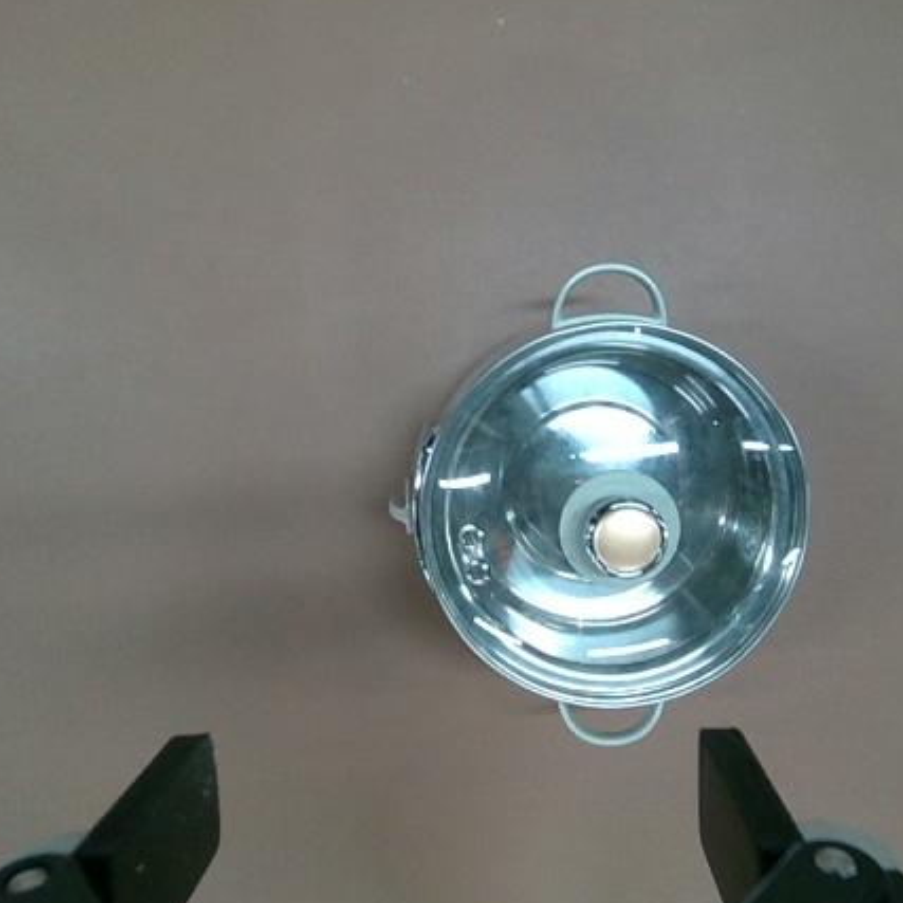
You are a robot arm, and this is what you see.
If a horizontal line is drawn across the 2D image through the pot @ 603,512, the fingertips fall below it.
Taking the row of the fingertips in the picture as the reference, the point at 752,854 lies below it.
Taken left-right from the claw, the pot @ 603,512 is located 0.066 meters to the right.
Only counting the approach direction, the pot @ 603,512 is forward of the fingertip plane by 0.305 meters.
